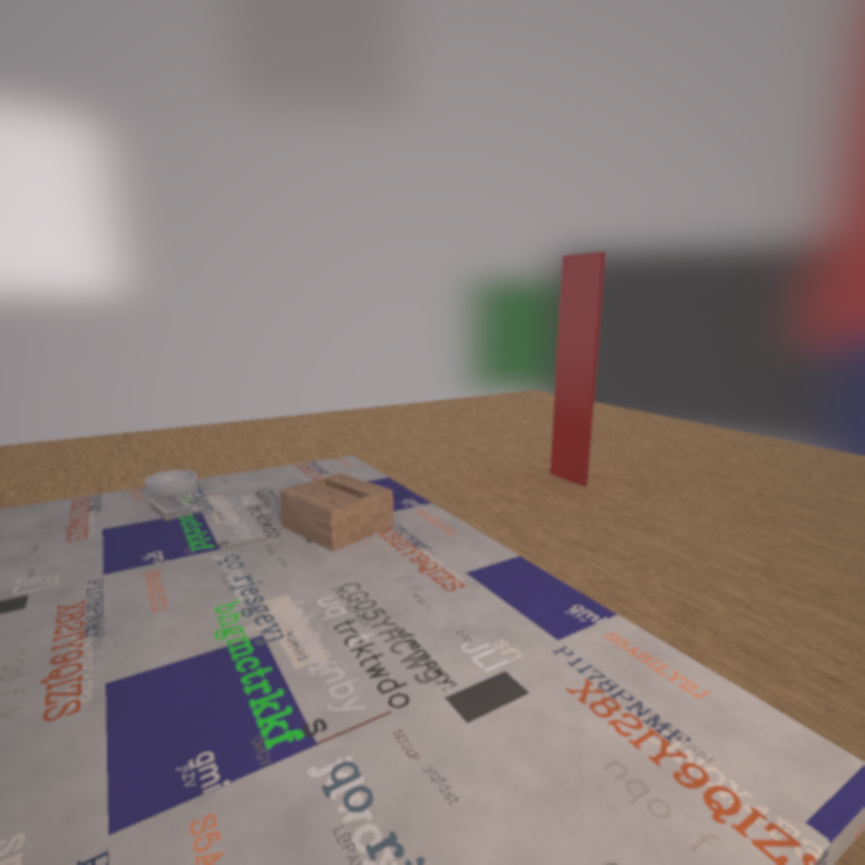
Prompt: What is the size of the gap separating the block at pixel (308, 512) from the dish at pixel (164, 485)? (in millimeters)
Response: 242 mm

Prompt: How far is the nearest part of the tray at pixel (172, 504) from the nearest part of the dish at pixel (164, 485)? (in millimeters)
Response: 16 mm

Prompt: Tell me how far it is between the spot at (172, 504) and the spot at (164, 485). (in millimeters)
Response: 50 mm

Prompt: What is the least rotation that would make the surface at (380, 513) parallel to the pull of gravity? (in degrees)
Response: 0°

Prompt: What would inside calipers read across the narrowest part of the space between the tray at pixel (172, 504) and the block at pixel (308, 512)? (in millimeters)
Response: 165 mm

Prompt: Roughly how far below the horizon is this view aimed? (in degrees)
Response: 14°

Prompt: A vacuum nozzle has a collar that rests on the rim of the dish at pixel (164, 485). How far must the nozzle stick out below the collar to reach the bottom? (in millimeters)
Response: 20 mm

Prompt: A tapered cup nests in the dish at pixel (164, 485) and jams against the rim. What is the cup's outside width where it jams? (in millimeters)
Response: 78 mm

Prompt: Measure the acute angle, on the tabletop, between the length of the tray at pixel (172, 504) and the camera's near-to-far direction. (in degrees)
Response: 44°

